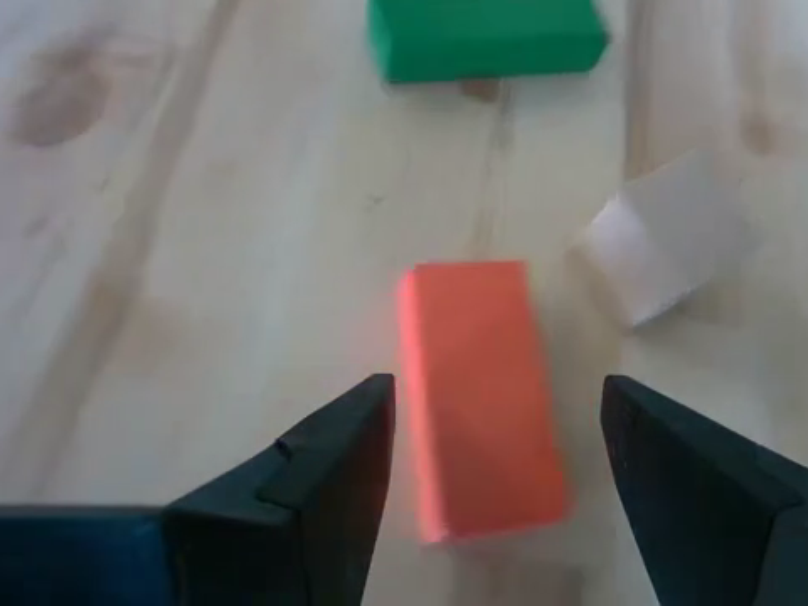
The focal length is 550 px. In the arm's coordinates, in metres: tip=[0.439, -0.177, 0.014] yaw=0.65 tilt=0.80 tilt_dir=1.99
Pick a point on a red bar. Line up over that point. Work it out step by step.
Red bar: pixel (480, 399)
Spot straight below the gripper: (494, 415)
Gap right in the picture ~ -0.003 m
Gap up in the picture ~ 0.003 m
Picture right, in the arm's axes = (cos(yaw), sin(yaw)) = (cos(0.65), sin(0.65)) = (0.796, 0.605)
Picture up, in the arm's axes = (-sin(yaw), cos(yaw)) = (-0.605, 0.796)
Move = gap right * picture right + gap up * picture up = -0.003 * (0.796, 0.605) + 0.003 * (-0.605, 0.796) = (-0.004, 0.001) m
Goal = tip + move = (0.439, -0.177) + (-0.004, 0.001) = (0.435, -0.176) m
Distance to move = sqrt((-0.004)**2 + 0.001**2) = 0.004 m
Already lined up (within 0.02 m)? 0.004 < 0.02, so yes
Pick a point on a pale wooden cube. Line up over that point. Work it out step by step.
Pale wooden cube: pixel (662, 256)
Spot straight below the gripper: (494, 415)
Gap right in the picture ~ 0.044 m
Gap up in the picture ~ 0.041 m
Picture right, in the arm's axes = (cos(yaw), sin(yaw)) = (cos(0.65), sin(0.65)) = (0.796, 0.605)
Picture up, in the arm's axes = (-sin(yaw), cos(yaw)) = (-0.605, 0.796)
Move = gap right * picture right + gap up * picture up = 0.044 * (0.796, 0.605) + 0.041 * (-0.605, 0.796) = (0.010, 0.059) m
Goal = tip + move = (0.439, -0.177) + (0.010, 0.059) = (0.449, -0.118) m
Distance to move = sqrt(0.010**2 + 0.059**2) = 0.060 m
Already lined up (within 0.02 m)? 0.060 >= 0.02, so no
